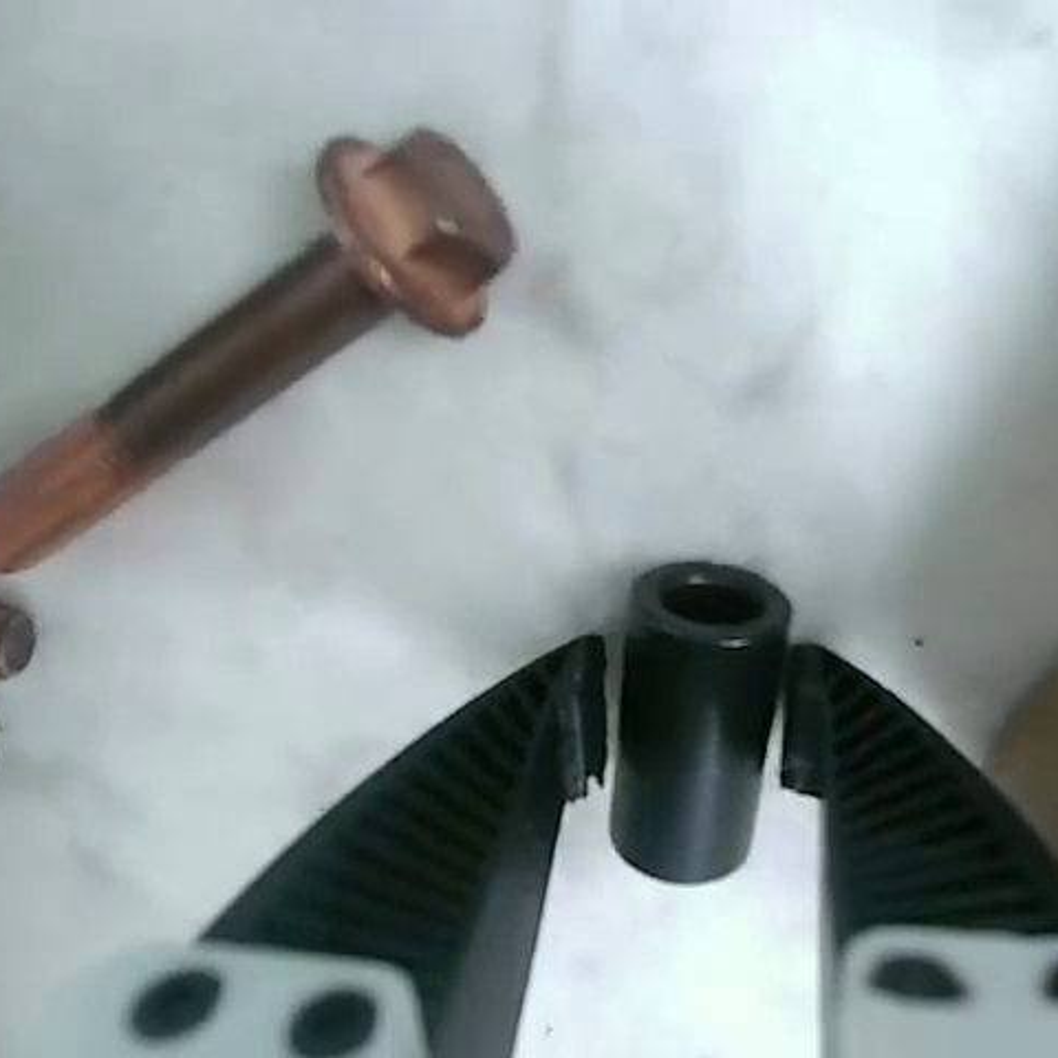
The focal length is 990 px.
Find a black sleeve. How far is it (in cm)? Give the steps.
Location: (697, 702)
Edges: (688, 882), (711, 563)
Apparent span = √((711 − 688)² + (882 − 563)²) = 320 px
Physical span ≈ 4.6 cm
Distance = focal length × physical span / apparent span = 990 × 4.6 / 320 = 14.2 cm
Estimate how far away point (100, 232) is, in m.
0.138
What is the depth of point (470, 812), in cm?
10.2
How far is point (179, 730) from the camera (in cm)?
17.3
